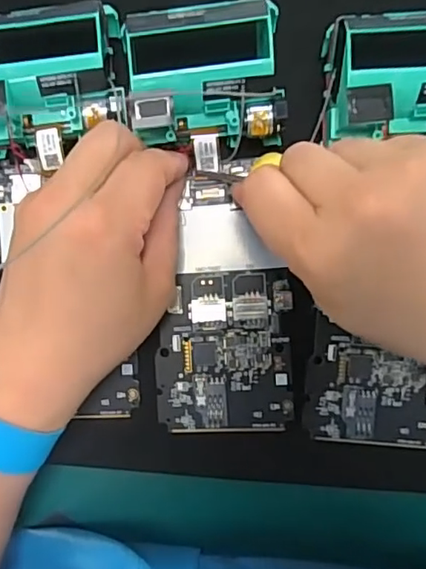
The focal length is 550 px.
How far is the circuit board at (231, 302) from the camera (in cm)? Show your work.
Opposite edges: (224, 203), (223, 433)
Actual size ~ 11.2 cm
Size in pixels = sqrt((224 - 223)**2 + (433 - 203)**2) = 230 px
Depth = focal length * actual size / size in pixels = 550 * 11.2 / 230 = 26.8 cm
